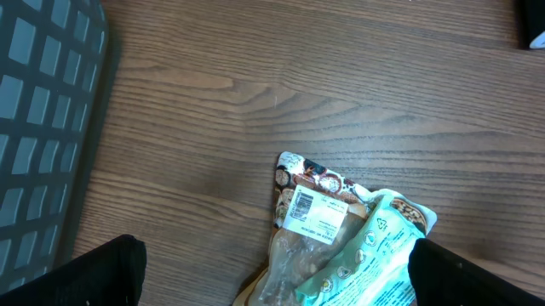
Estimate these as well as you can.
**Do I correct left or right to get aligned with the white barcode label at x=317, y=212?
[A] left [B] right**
B

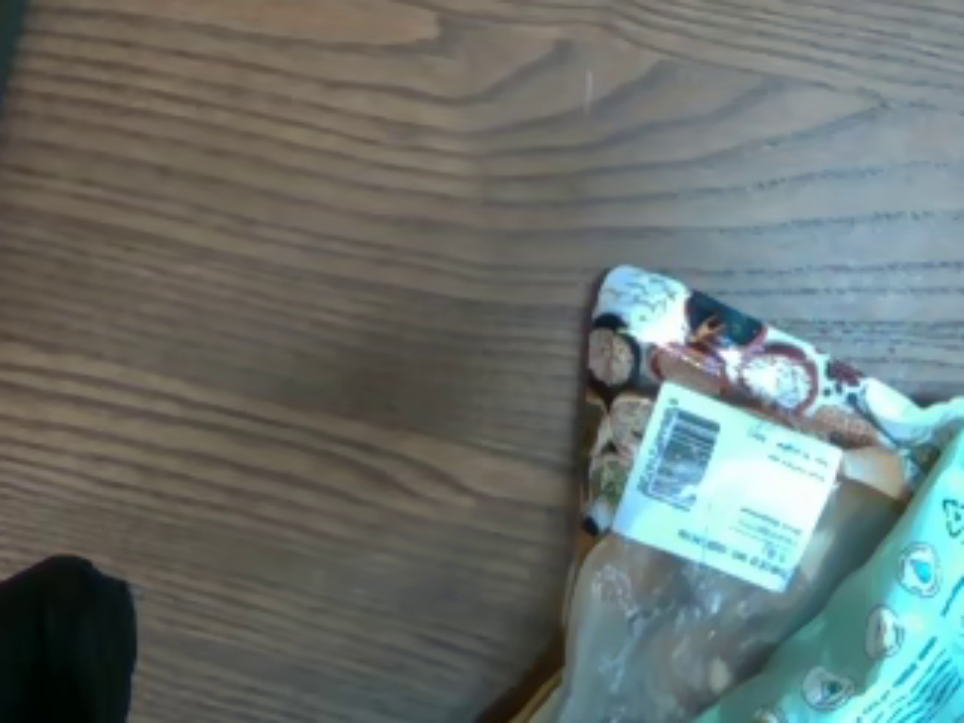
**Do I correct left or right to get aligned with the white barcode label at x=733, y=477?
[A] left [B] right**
B

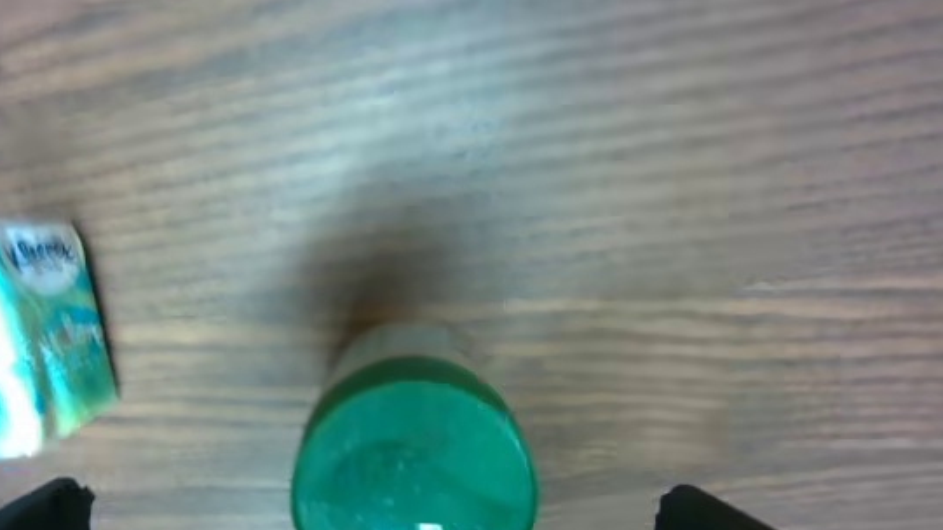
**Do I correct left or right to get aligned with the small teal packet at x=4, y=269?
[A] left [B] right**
A

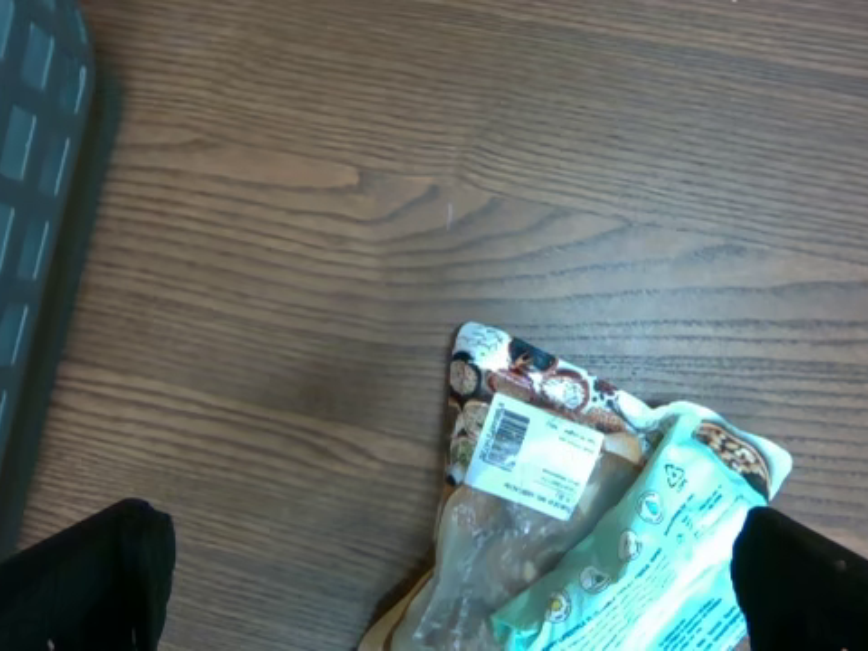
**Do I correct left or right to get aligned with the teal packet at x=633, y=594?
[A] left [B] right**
B

